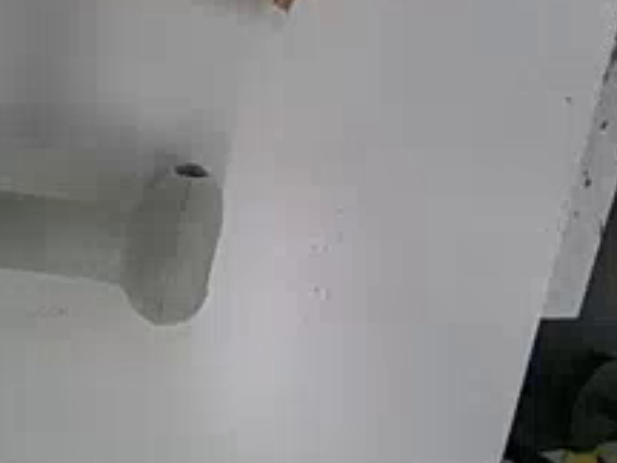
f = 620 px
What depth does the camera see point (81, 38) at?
26.2 cm
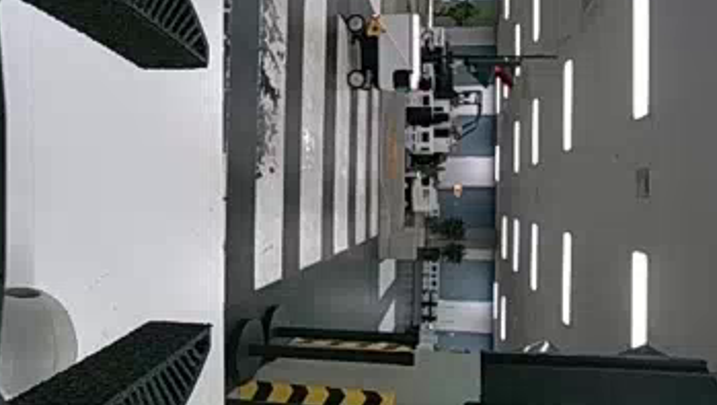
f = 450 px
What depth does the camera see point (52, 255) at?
36.0 cm
